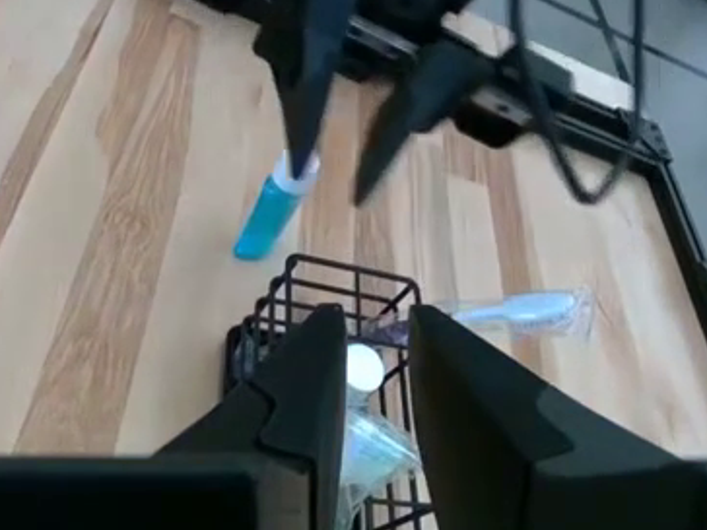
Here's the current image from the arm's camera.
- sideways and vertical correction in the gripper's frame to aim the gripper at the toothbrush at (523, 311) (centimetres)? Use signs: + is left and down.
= [-8.2, 8.2]
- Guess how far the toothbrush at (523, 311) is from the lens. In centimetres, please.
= 28.4
